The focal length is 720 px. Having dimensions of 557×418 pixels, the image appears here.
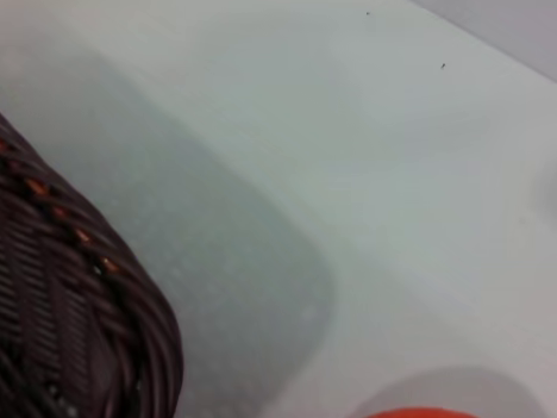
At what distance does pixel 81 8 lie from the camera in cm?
45.8

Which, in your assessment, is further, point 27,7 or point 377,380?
point 27,7

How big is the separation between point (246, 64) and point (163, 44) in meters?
0.054

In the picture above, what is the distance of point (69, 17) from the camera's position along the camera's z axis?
454mm

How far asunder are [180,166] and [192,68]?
0.071 metres

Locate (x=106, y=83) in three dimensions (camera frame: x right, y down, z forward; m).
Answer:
(-0.101, -0.073, 0.423)

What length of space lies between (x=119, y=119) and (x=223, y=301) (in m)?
0.130

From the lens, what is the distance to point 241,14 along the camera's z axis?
452 mm

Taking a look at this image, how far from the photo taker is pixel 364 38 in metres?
0.440

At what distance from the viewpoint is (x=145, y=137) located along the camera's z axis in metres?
0.401

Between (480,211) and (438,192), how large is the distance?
23 millimetres

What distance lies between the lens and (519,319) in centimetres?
34.2

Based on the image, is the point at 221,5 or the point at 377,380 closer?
the point at 377,380

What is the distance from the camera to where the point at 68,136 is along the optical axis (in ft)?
1.320

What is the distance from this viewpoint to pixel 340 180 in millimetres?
385

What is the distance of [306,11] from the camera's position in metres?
0.453

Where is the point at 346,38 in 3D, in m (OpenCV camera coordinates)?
(0.041, -0.103, 0.440)

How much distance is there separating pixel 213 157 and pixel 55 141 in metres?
0.090

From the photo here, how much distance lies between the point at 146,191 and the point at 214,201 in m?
0.037

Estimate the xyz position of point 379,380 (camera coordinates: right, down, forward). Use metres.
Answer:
(0.045, 0.078, 0.327)
